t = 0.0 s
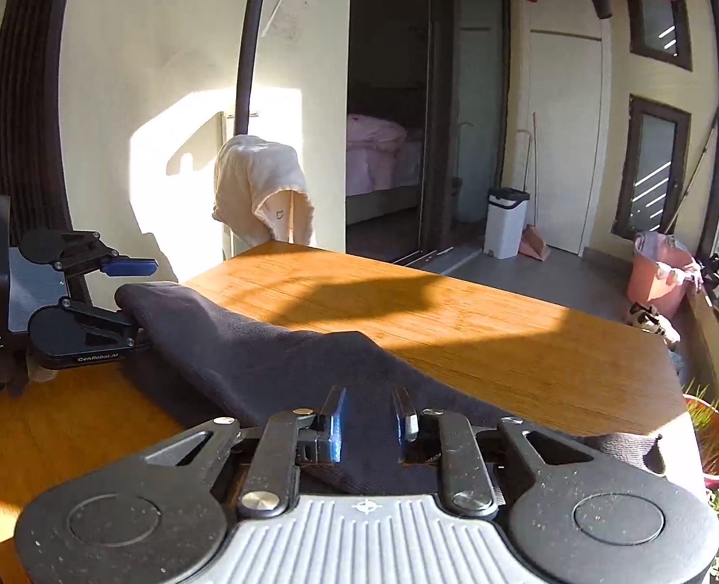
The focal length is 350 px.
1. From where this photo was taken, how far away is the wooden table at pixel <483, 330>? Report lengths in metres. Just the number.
0.350
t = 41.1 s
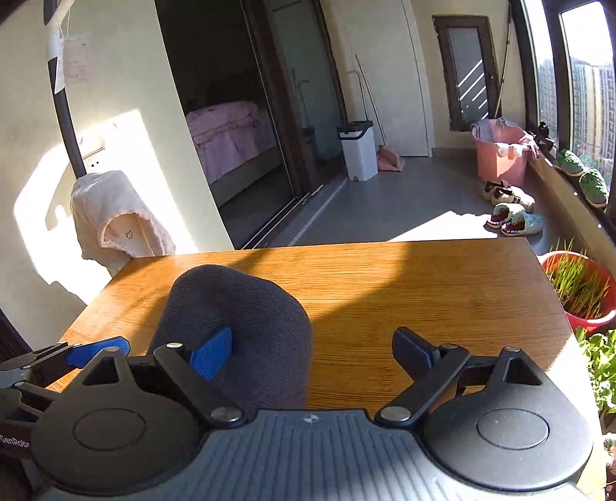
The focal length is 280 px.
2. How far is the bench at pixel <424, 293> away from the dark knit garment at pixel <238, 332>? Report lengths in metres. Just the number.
0.168
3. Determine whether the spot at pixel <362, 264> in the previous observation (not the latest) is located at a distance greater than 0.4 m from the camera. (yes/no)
Yes
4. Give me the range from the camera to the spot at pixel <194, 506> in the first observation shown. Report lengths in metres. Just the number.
0.049
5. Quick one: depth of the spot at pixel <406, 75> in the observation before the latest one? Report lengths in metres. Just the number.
1.603
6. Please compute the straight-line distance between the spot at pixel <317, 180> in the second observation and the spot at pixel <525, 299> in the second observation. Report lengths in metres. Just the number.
1.720
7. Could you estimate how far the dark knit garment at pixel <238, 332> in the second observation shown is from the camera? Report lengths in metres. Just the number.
0.139
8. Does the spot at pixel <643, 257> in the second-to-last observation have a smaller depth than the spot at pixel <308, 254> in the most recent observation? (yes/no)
No
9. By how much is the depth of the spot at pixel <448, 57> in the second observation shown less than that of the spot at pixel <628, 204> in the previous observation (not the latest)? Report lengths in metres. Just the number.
0.250
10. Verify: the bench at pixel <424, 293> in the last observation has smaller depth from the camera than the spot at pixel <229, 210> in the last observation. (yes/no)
Yes
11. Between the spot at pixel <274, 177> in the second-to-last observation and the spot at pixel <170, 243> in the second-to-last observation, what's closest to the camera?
spot at pixel <274, 177> in the second-to-last observation
